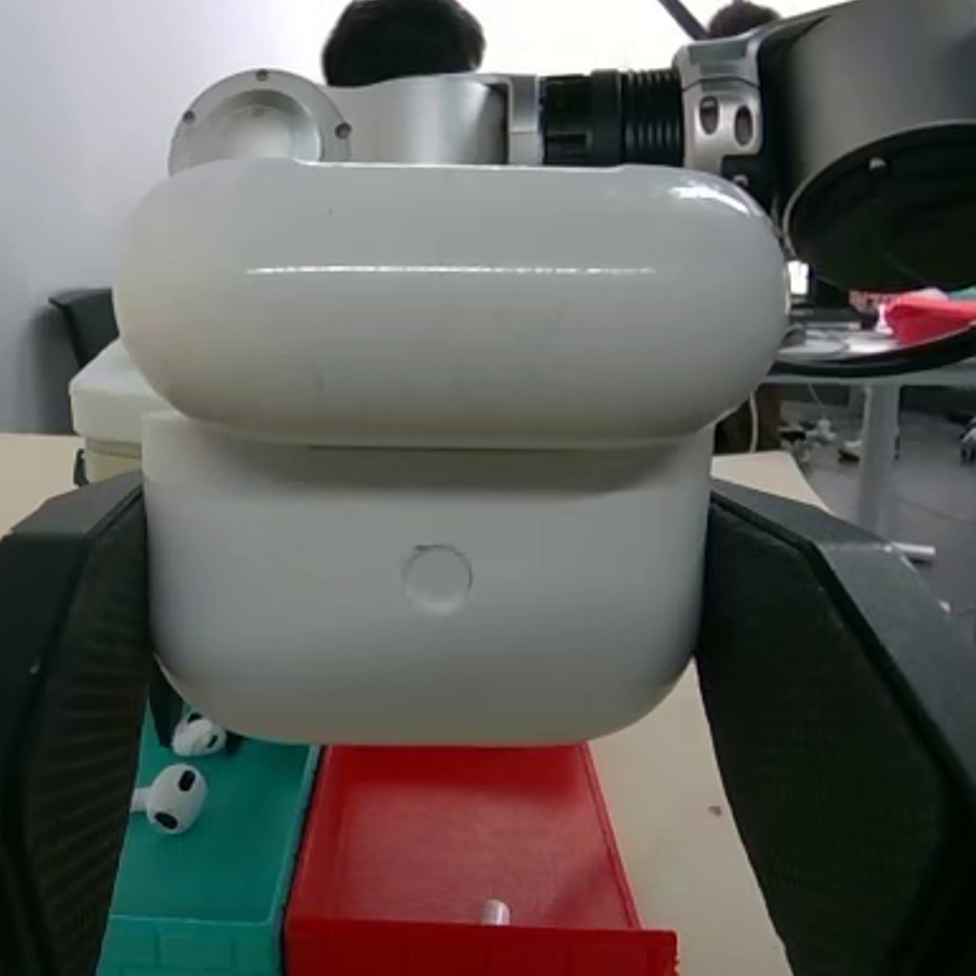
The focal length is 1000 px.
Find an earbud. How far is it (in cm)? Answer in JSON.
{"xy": [176, 797], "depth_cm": 25.8}
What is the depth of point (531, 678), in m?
0.09
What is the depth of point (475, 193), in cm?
7.7
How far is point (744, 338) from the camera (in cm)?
7.5
